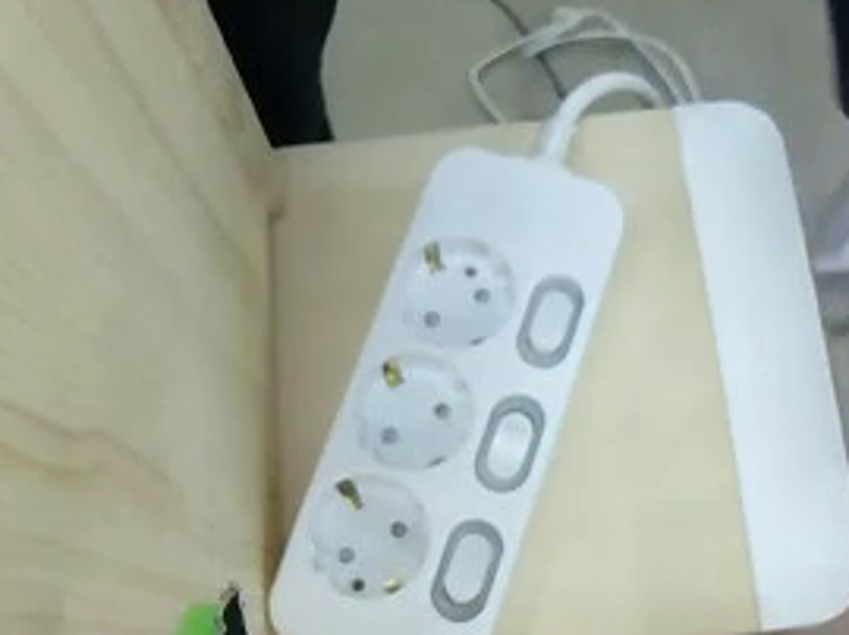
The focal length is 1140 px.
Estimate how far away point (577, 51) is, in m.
1.510
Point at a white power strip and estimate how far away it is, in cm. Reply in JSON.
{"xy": [435, 460], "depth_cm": 35.4}
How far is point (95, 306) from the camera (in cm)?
21.1
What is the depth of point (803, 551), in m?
0.382
